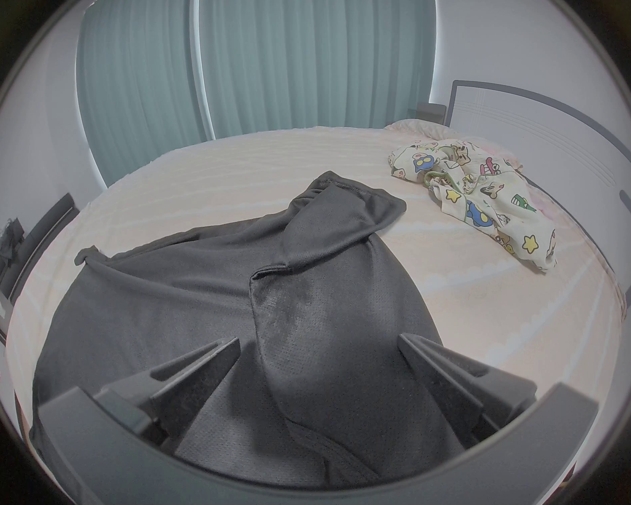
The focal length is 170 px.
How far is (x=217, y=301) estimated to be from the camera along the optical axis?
11.5 centimetres

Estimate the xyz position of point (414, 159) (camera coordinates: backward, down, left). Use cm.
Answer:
(-26.8, -16.9, -18.2)

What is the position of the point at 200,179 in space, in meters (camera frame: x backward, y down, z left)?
(-0.338, -0.170, 0.267)

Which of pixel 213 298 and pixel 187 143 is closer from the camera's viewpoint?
pixel 213 298

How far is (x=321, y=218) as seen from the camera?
16.7cm

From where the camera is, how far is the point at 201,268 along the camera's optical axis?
0.13 m

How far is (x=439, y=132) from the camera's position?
600 millimetres

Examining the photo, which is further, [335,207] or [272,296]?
[335,207]

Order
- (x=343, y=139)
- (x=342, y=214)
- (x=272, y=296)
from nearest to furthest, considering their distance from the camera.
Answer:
(x=272, y=296), (x=342, y=214), (x=343, y=139)

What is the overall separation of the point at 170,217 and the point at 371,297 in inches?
11.99

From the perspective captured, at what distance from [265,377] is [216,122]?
5.403 feet

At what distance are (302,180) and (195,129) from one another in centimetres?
148.7

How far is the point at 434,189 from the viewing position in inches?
9.00

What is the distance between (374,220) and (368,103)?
1.48m

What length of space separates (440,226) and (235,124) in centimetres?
153.9

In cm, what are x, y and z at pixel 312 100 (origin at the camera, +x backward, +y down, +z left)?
(-103.6, -112.9, 1.6)

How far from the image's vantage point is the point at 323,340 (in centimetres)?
9.9

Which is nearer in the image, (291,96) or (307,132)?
(307,132)

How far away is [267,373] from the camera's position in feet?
0.27

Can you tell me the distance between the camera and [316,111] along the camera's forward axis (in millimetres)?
1096

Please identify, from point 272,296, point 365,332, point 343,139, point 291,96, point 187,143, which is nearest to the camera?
point 365,332

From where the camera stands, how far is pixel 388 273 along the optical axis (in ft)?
0.42

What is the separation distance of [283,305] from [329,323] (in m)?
0.03
